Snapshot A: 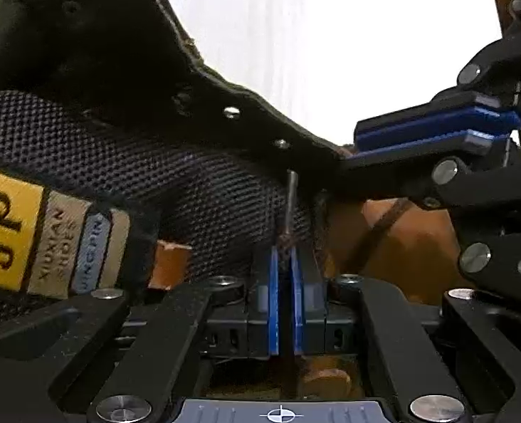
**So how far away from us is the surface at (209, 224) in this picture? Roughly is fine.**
About 151mm.

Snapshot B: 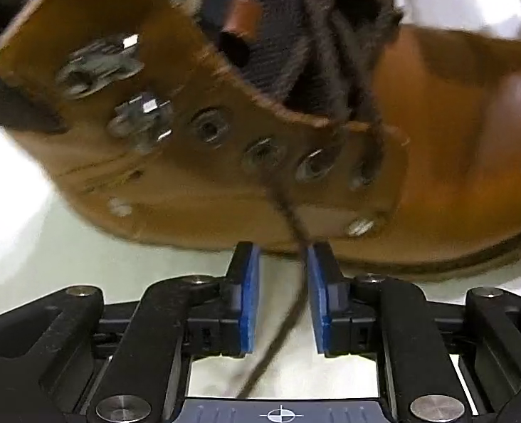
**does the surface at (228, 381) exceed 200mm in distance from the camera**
Yep

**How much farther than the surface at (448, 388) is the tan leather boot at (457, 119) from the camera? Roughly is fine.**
It's 124mm farther away.

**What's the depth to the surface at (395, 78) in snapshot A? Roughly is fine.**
276mm or so.

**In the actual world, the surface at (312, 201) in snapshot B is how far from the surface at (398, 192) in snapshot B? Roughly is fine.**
Somewhere around 35mm.

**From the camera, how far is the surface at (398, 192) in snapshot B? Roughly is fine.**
Estimated at 185mm.

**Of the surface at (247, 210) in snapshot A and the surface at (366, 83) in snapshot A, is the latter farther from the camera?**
Yep

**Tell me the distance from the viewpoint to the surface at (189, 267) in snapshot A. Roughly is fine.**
About 148mm from the camera.

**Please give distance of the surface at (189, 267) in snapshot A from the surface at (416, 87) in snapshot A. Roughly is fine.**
I get 182mm.

